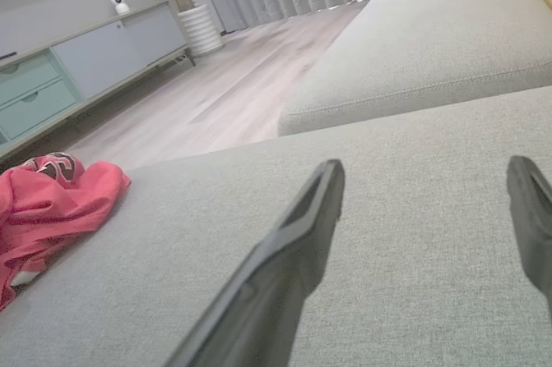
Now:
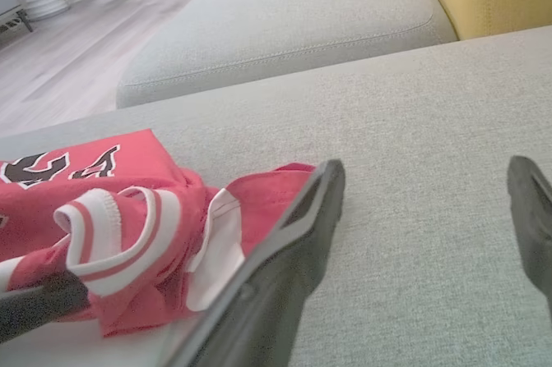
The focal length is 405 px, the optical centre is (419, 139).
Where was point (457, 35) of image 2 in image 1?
out of view
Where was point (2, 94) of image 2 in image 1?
[173, 117]
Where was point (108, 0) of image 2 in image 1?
[254, 39]
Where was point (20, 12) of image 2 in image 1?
[186, 50]
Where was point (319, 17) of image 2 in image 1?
[456, 53]
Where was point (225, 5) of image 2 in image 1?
[369, 43]
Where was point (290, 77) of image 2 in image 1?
[442, 110]
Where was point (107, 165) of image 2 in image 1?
hidden
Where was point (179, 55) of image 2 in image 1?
[332, 88]
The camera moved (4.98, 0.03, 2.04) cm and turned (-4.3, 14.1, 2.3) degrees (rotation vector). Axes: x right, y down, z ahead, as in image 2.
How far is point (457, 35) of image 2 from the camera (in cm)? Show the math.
Same point in image 1: out of view, so can't triangulate
Estimated depth ≈ 68.1 cm
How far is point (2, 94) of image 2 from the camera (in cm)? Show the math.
Same point in image 1: (173, 117)
Lens distortion: too large to triangulate
Estimated depth ≈ 165.5 cm
